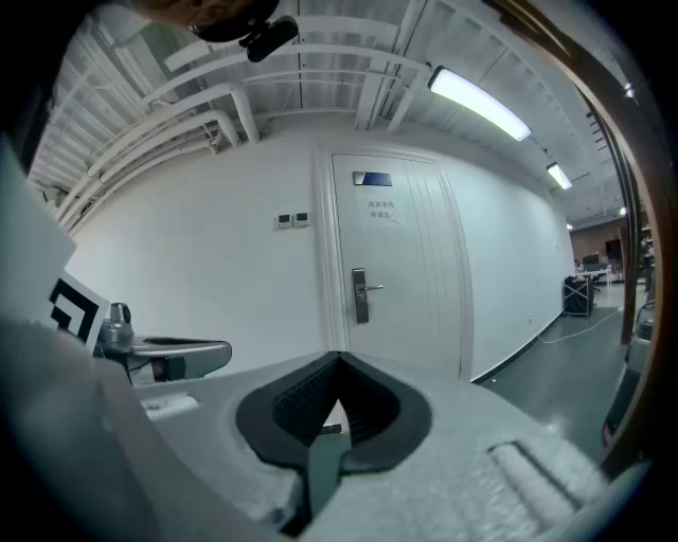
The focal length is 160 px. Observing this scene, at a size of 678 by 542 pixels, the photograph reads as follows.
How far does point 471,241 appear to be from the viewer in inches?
42.79

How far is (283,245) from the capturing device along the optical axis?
906mm

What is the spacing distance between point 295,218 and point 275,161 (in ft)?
1.582

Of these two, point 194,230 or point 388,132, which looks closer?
point 194,230

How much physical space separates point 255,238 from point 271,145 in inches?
29.19

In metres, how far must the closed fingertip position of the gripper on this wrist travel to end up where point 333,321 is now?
0.823

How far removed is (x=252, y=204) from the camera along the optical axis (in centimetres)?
90.3

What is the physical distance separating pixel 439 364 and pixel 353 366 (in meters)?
1.292

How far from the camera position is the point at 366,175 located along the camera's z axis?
1.026 metres

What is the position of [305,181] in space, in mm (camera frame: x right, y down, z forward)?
(-226, -582, 961)

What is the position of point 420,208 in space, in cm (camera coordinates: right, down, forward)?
(57.9, -45.2, 105.2)

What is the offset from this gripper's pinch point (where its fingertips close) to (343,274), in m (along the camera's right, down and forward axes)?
(0.028, -0.026, 0.834)

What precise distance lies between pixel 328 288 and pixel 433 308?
2.378ft

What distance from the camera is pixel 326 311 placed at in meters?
0.893

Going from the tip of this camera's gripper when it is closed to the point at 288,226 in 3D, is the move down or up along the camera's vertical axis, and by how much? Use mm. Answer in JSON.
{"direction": "up", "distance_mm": 318}

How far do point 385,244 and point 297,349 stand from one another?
836mm

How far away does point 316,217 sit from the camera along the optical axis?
0.943 metres

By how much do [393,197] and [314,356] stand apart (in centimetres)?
116.3

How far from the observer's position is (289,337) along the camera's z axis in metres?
0.858

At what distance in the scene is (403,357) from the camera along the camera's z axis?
933mm

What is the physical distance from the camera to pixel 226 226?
2.849 feet

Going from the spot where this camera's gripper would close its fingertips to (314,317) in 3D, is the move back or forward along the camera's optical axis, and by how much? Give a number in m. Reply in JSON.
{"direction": "forward", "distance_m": 0.782}

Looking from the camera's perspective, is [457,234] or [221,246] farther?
[457,234]

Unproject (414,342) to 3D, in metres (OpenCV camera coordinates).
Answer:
(0.492, 0.478, 0.952)

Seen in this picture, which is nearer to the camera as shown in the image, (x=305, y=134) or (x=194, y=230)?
(x=194, y=230)
